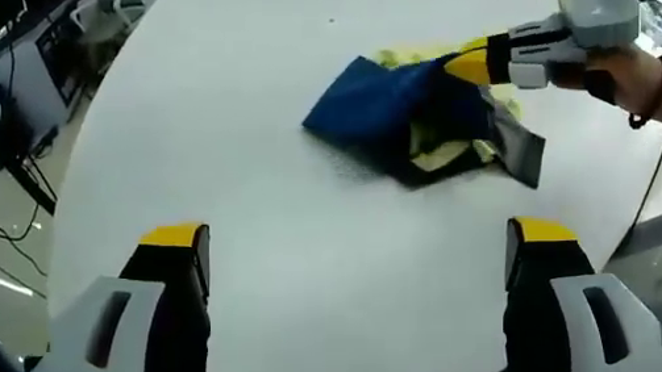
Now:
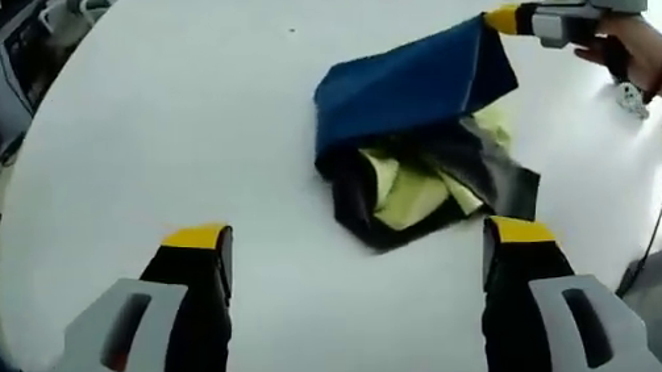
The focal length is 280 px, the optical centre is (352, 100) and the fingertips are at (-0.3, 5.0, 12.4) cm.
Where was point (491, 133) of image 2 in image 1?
[503, 103]
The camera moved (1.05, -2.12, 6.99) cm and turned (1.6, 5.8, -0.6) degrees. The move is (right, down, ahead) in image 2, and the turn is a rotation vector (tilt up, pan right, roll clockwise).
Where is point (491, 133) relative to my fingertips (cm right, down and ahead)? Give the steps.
Match in image 1: (503, 103)
Lens distortion: too large to triangulate
Depth by eye ~ 29.5 cm
Right of the camera ~ 16.1 cm
Down from the camera ~ 3.9 cm
From the fingertips = (right, down, depth) - fingertips = (16.1, 3.9, 29.5) - (-0.3, 5.0, 12.4) = (16.4, -1.1, 17.1) cm
Between the fingers? no
